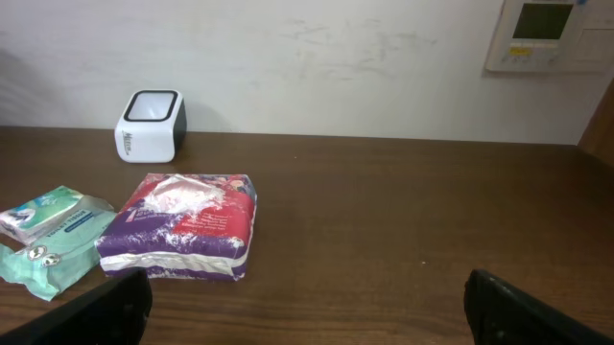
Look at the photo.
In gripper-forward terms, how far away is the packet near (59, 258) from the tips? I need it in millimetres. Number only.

144

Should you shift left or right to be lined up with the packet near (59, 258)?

left

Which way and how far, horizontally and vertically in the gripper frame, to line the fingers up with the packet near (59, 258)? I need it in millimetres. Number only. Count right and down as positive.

[-220, 114]

